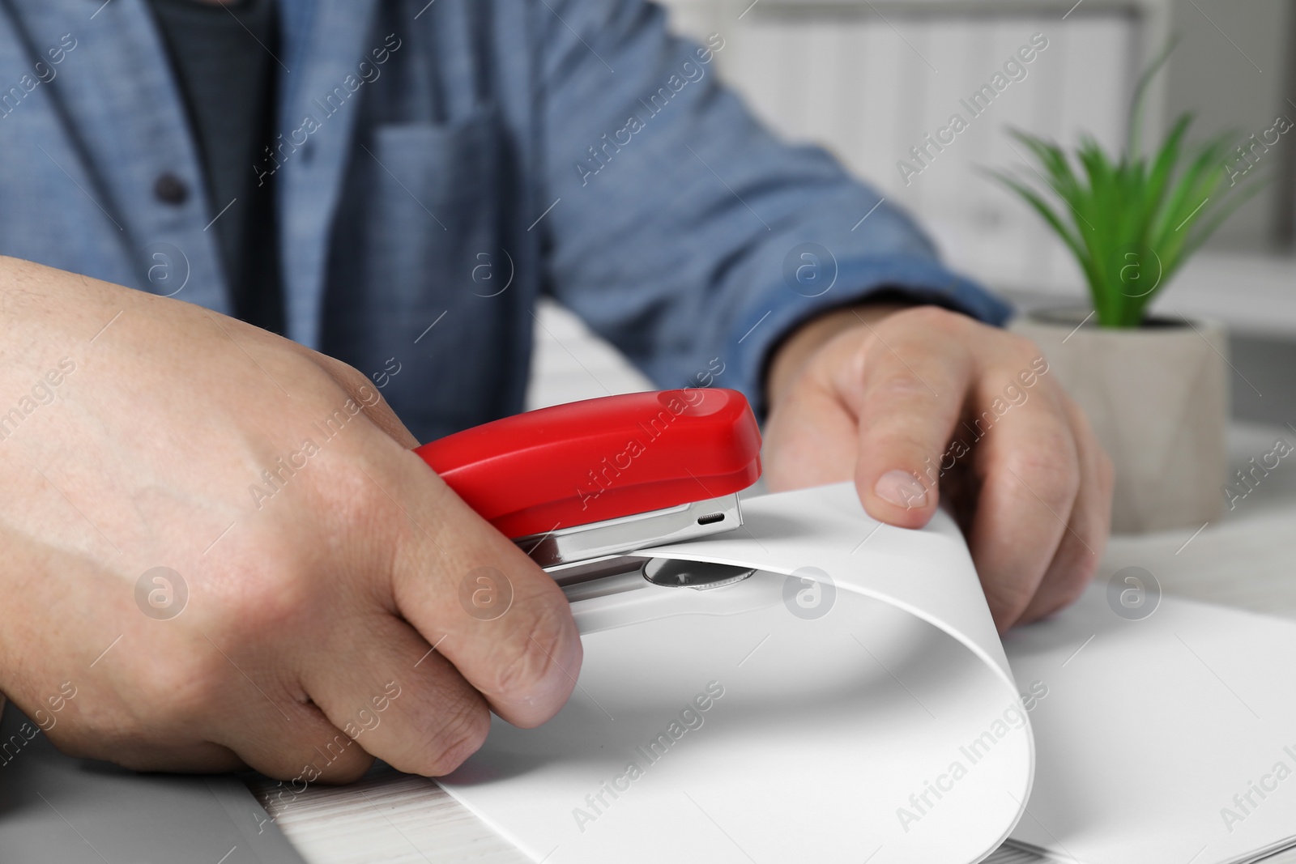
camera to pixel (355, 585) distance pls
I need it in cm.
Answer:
It's roughly 36.6cm from the lens.
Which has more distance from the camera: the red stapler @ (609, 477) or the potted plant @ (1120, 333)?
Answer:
It would be the potted plant.
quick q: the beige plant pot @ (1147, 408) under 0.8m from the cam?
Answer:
yep
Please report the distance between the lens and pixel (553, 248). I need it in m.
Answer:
Estimated at 0.809m.
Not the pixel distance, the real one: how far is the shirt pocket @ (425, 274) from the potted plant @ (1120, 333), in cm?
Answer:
Straight line: 30.4cm.
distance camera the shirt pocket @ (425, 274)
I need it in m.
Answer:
The depth is 0.730m.
